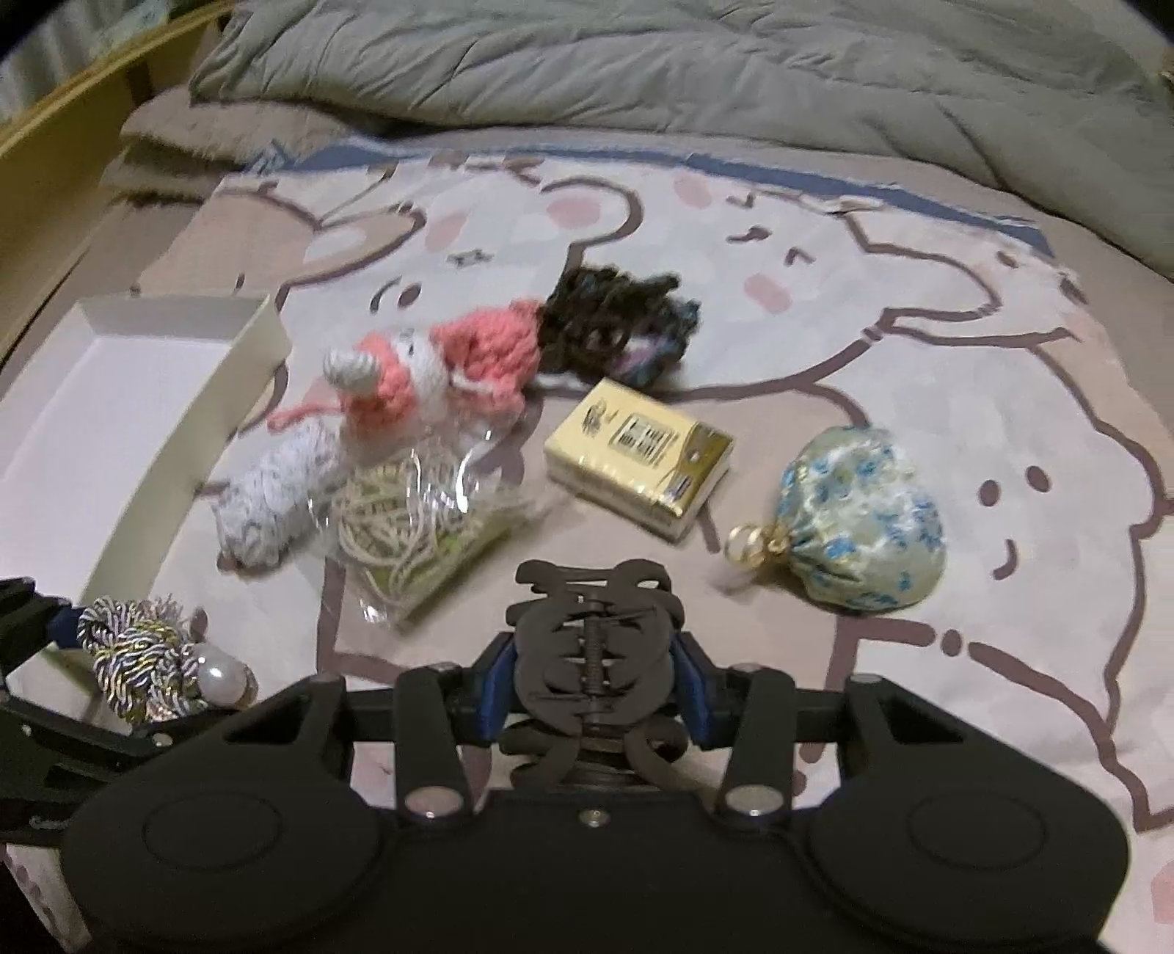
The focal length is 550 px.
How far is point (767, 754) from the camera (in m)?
0.065
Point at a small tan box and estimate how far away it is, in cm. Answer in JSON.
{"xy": [633, 455], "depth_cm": 24.2}
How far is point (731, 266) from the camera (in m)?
0.358
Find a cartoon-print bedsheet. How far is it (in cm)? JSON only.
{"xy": [931, 323], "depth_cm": 31.9}
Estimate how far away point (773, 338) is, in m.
0.319
